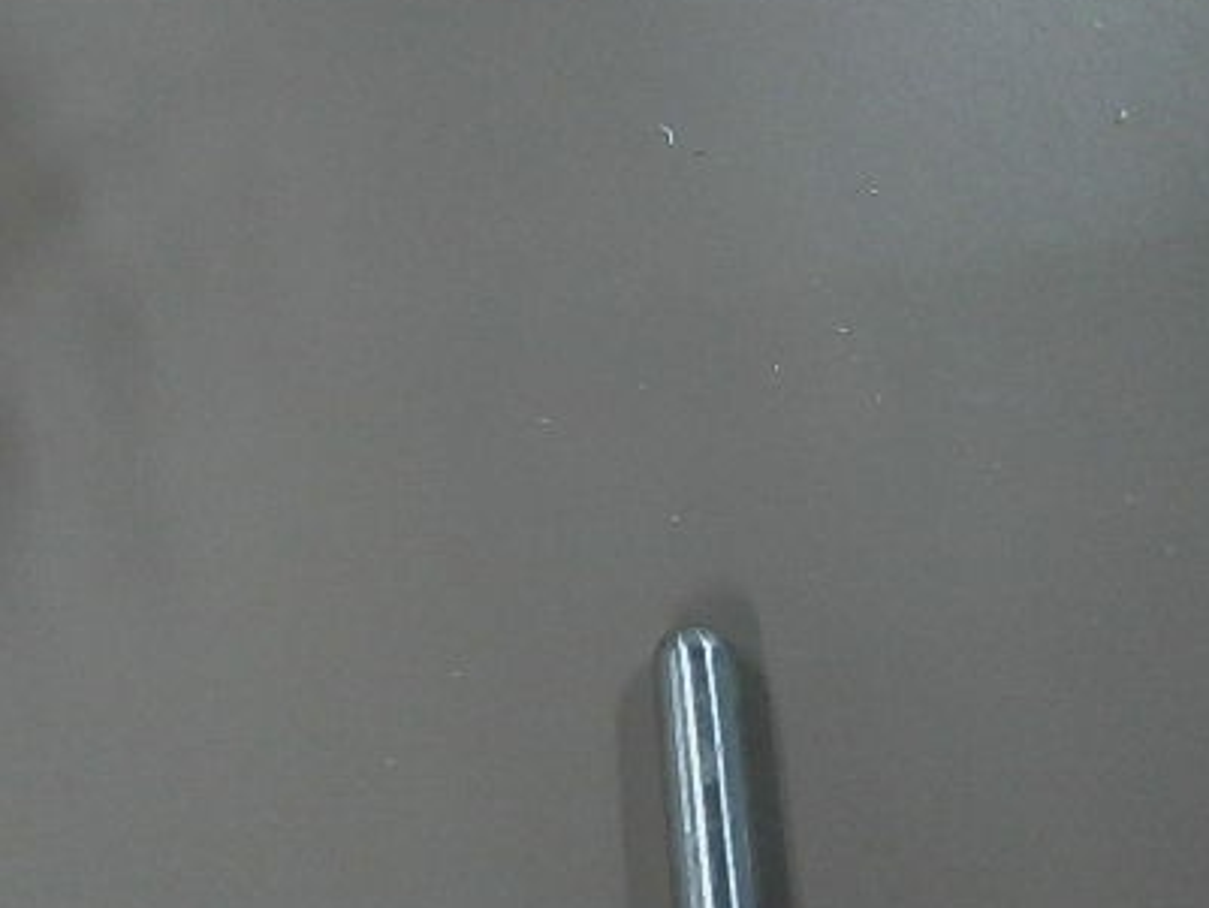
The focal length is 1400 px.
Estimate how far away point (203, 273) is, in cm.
42.4
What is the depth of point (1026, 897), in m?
0.398
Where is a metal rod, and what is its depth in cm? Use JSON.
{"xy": [719, 888], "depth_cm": 37.7}
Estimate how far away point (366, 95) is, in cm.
44.4
